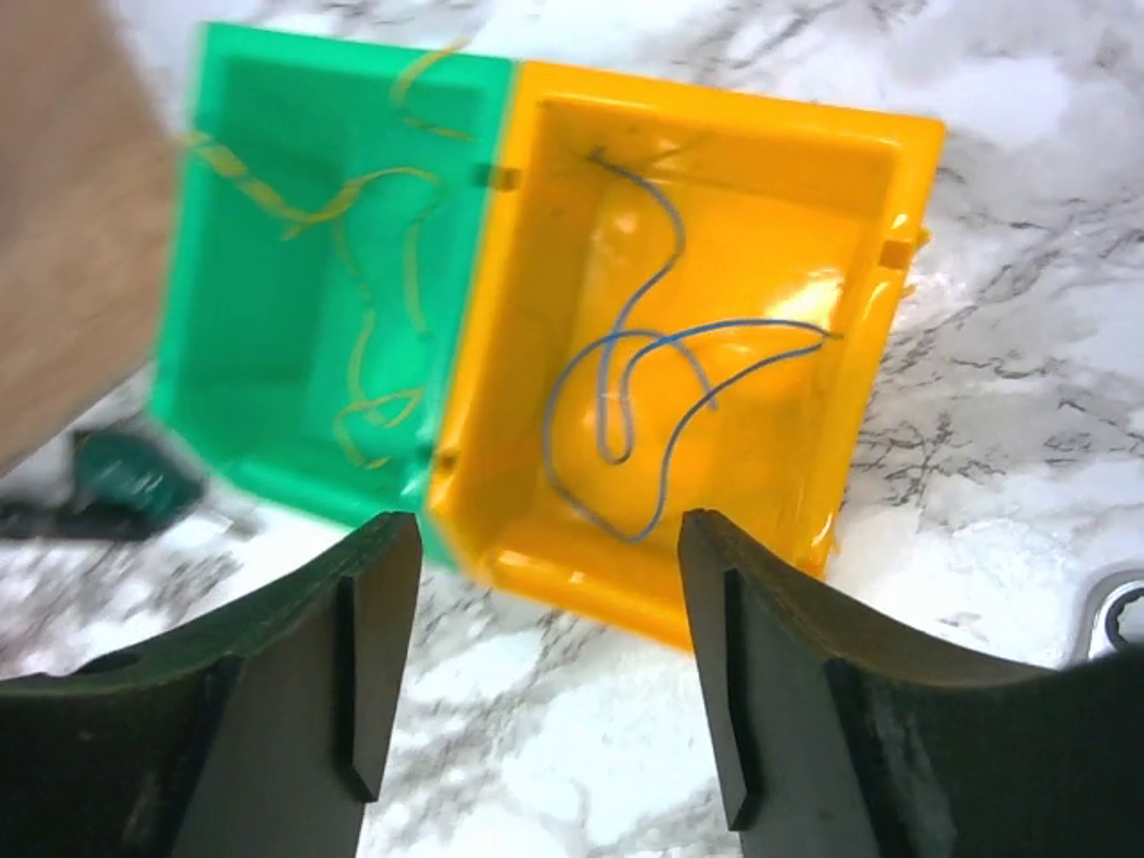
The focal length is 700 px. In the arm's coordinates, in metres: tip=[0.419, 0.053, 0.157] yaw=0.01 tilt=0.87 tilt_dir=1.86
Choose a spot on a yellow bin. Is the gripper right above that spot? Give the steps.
Yellow bin: pixel (796, 201)
Where the gripper would land: (671, 467)
Error right in the image ≈ 0.048 m
Error up in the image ≈ 0.098 m
Image right, in the arm's axes = (cos(yaw), sin(yaw)) = (cos(0.01), sin(0.01)) = (1.000, 0.010)
Image up, in the arm's axes = (-sin(yaw), cos(yaw)) = (-0.010, 1.000)
Move = error right * image right + error up * image up = 0.048 * (1.000, 0.010) + 0.098 * (-0.010, 1.000) = (0.047, 0.098) m
Target = tip + move = (0.419, 0.053) + (0.047, 0.098) = (0.466, 0.151) m
Length of the move = sqrt(0.047^2 + 0.098^2) = 0.109 m
Lined up (within 0.02 m)? 0.109 >= 0.02, so no
